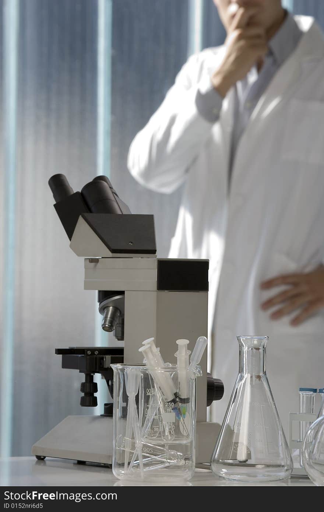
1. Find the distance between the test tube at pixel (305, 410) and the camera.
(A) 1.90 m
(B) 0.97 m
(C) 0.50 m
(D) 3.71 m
(B)
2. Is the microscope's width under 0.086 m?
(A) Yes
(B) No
(B)
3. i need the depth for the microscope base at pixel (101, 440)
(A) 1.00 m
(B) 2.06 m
(A)
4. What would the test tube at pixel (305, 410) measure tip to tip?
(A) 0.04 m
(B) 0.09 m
(B)
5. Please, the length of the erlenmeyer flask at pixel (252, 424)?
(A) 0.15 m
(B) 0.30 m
(A)
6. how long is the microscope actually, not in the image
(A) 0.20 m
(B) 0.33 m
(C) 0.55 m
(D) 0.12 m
(B)
